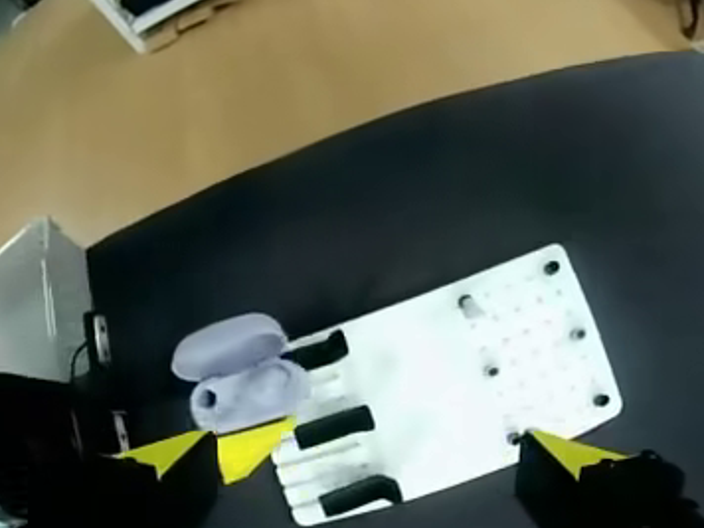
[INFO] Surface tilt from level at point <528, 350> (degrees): 0
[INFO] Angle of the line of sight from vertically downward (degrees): 19
